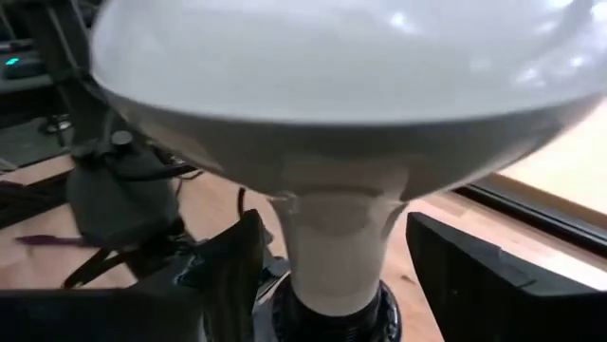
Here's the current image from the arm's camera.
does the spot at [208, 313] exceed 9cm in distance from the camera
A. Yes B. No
B.
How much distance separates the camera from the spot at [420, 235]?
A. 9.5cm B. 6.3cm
A.
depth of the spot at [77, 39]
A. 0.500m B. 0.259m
B.
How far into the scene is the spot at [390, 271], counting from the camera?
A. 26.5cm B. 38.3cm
B.
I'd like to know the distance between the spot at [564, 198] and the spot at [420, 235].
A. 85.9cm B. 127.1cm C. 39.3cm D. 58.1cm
D.
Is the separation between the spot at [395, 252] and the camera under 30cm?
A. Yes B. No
B.
